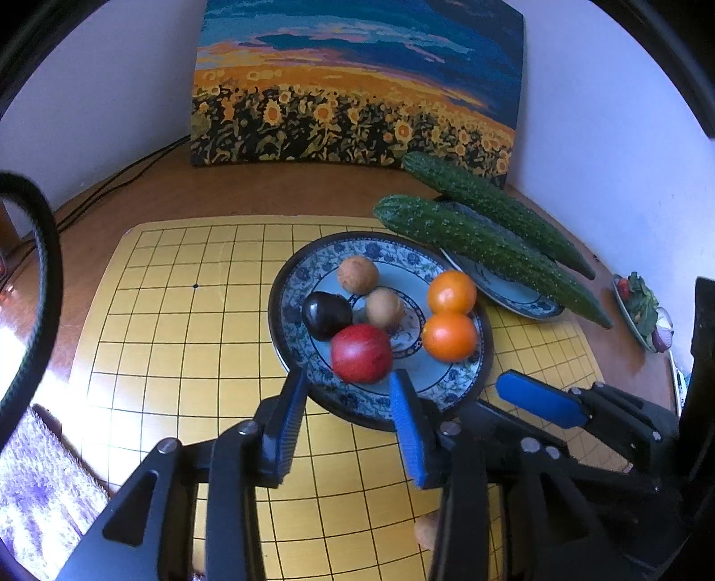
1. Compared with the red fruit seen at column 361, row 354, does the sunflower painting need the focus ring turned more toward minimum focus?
no
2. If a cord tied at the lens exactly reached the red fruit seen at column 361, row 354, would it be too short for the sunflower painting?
yes
